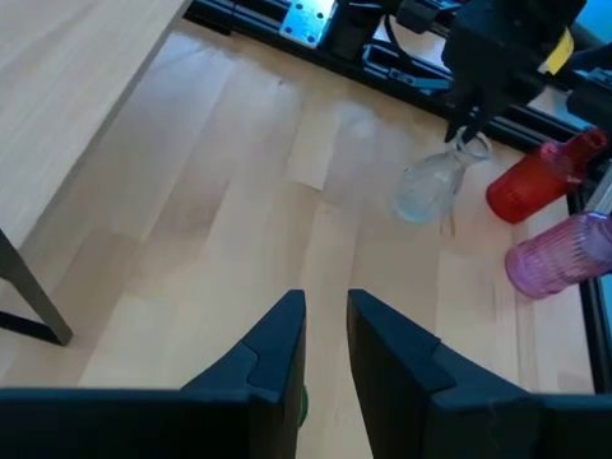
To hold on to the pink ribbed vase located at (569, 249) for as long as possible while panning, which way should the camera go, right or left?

right

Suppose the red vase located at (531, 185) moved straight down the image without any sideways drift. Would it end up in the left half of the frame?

no

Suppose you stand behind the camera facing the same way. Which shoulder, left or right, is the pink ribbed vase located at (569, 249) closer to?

right

